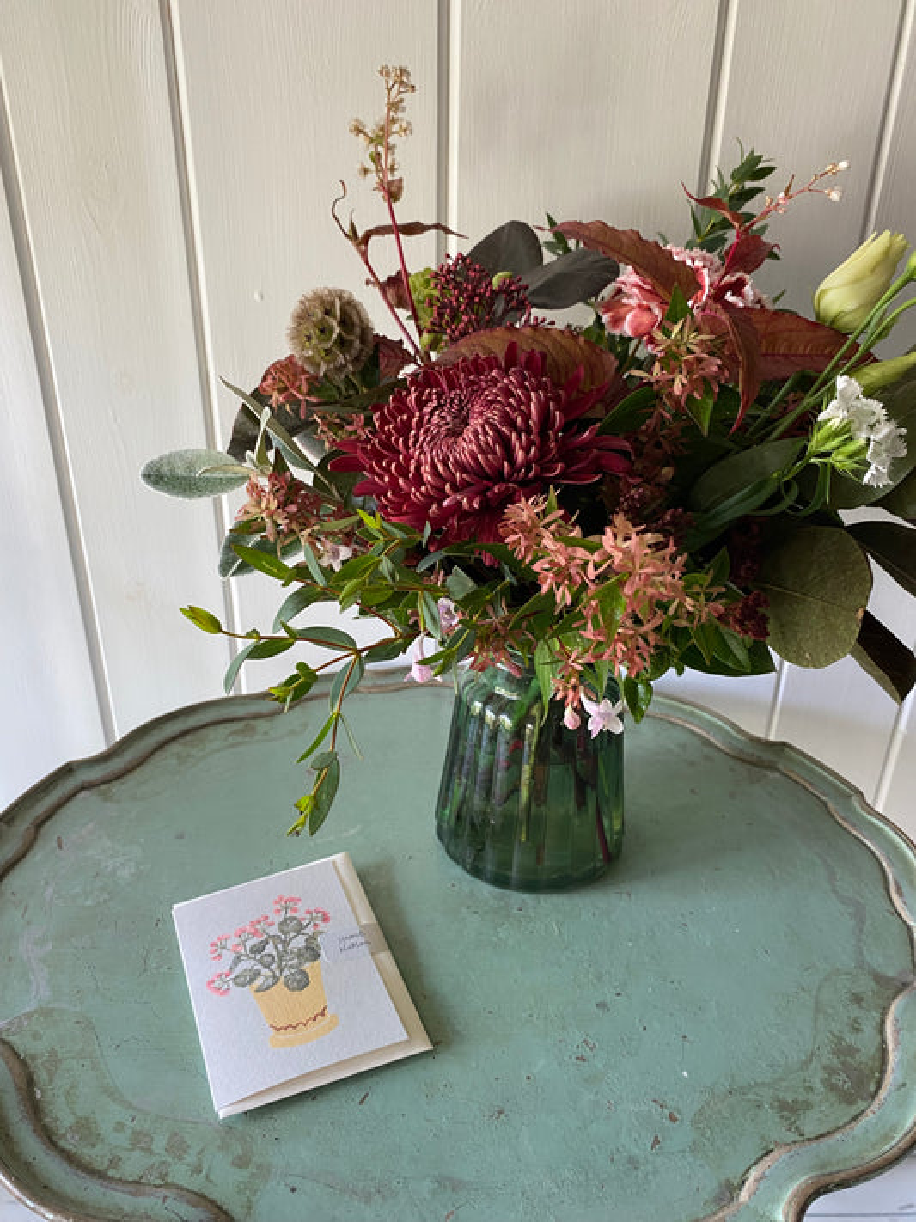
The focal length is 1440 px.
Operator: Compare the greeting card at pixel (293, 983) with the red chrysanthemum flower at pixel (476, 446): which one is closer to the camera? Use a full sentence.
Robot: Between the greeting card at pixel (293, 983) and the red chrysanthemum flower at pixel (476, 446), the one closer to the camera is the red chrysanthemum flower.
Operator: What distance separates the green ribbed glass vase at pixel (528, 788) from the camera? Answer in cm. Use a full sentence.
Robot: In camera coordinates, the green ribbed glass vase at pixel (528, 788) has a depth of 84.2cm.
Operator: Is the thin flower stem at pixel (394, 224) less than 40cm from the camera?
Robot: no
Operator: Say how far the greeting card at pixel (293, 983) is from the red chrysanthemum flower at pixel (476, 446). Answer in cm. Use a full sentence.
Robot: The 3D distance between the greeting card at pixel (293, 983) and the red chrysanthemum flower at pixel (476, 446) comes to 34.6cm.
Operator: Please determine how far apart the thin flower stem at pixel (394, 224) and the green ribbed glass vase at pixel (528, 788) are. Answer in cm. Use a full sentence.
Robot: The segment joining the thin flower stem at pixel (394, 224) and the green ribbed glass vase at pixel (528, 788) has a length of 32.6cm.
